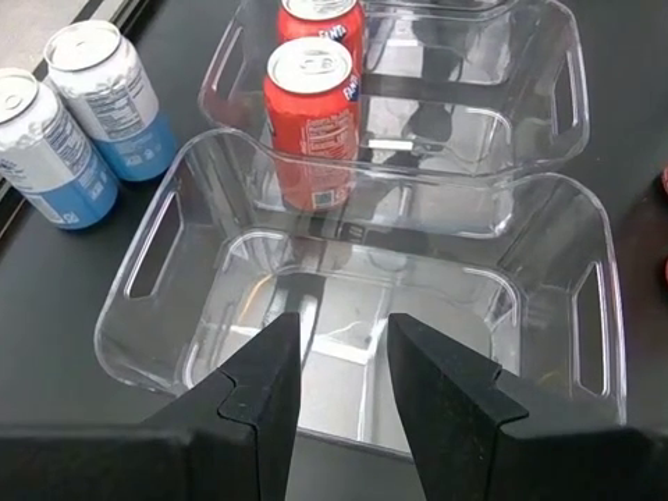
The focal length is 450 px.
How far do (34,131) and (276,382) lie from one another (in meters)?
0.31

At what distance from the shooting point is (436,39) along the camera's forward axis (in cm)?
46.8

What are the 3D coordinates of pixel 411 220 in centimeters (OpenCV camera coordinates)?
(5.7, -2.2, 34.2)

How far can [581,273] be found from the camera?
0.874ft

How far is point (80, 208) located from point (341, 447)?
0.896ft

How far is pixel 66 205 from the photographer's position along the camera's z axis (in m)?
0.34

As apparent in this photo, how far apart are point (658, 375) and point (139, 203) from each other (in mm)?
422

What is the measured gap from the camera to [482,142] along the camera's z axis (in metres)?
0.42

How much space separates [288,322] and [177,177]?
0.700ft

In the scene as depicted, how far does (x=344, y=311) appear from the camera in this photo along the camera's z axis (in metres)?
0.34

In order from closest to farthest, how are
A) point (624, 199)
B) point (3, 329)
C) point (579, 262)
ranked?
point (579, 262)
point (3, 329)
point (624, 199)

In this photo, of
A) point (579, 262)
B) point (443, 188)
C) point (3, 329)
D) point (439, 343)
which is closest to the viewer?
point (439, 343)

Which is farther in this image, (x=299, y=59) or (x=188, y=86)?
(x=188, y=86)

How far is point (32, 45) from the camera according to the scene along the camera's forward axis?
1.82 meters

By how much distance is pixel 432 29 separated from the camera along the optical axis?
45.8 centimetres

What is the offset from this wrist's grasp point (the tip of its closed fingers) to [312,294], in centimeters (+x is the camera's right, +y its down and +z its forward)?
(-2.1, 1.4, 23.9)

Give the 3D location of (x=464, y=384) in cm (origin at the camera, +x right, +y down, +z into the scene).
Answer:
(2.0, 2.0, 6.9)

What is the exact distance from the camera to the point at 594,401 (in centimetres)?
22.3

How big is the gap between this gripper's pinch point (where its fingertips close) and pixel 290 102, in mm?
208

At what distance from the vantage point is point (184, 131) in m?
0.44

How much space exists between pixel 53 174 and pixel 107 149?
0.05 m

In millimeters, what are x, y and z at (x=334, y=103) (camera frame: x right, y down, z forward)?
(0, -92, 286)

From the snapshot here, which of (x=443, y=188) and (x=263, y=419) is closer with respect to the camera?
(x=263, y=419)

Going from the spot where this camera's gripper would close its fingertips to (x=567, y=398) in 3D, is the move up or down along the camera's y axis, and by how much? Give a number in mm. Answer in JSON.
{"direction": "down", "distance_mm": 60}

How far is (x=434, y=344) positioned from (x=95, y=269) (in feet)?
1.16

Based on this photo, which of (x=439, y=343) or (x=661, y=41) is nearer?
(x=439, y=343)

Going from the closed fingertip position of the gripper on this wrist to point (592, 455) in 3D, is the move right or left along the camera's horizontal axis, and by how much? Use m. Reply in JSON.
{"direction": "right", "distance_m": 0.019}
